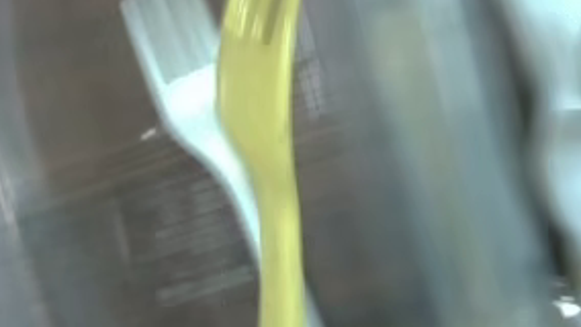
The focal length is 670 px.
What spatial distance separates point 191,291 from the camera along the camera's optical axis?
232 millimetres

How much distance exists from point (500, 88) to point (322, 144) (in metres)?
0.069

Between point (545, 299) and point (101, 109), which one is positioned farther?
point (545, 299)

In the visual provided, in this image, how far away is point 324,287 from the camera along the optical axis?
0.239m

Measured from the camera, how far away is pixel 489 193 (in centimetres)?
24.5

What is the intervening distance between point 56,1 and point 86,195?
6.5cm

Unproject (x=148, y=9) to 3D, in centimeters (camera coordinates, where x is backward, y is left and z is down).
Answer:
(-22.3, 4.8, -5.2)

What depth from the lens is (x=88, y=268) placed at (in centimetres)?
22.6

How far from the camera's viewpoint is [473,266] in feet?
0.807

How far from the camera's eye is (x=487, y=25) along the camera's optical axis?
0.241 metres

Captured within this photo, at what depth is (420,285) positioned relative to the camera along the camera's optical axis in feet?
0.800

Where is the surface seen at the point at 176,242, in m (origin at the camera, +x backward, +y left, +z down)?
(-0.230, 0.039, 0.027)

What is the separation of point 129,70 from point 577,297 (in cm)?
18.5

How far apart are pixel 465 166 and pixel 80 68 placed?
14.0cm

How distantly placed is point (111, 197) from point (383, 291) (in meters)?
0.102

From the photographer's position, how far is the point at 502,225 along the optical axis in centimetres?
24.7

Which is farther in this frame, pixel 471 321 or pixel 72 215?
pixel 471 321

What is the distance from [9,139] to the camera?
0.720 feet

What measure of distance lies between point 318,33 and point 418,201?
0.070m

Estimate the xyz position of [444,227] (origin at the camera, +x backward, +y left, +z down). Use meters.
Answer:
(-0.244, -0.057, 0.024)
